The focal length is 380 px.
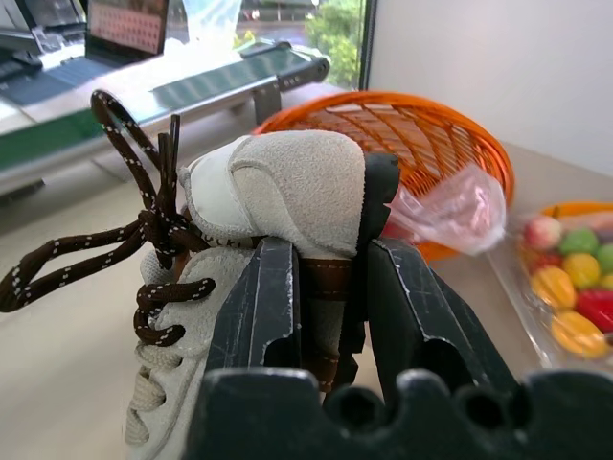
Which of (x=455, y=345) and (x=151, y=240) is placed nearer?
(x=455, y=345)

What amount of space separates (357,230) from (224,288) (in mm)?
42

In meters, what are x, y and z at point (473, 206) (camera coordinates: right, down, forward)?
(0.125, -0.018, 0.278)

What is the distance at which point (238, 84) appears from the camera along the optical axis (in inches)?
20.58

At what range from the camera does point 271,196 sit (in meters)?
0.095

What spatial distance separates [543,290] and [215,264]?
0.284 m

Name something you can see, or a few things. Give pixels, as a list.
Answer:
- dark laces (144, 240)

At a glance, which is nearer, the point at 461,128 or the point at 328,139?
the point at 328,139

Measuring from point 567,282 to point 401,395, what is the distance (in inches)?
11.64

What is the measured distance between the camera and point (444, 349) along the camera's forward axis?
0.063m

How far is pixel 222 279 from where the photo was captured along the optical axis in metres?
0.111

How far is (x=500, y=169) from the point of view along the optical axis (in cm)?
36.8

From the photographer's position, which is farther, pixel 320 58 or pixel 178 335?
pixel 320 58

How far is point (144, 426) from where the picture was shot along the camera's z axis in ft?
0.371

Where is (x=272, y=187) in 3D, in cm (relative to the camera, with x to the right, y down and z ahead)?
(-0.8, -1.1, 9.6)

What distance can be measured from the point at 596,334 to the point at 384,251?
0.264 metres

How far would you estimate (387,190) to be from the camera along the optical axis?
3.85 inches

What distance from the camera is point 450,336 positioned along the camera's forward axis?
0.209ft
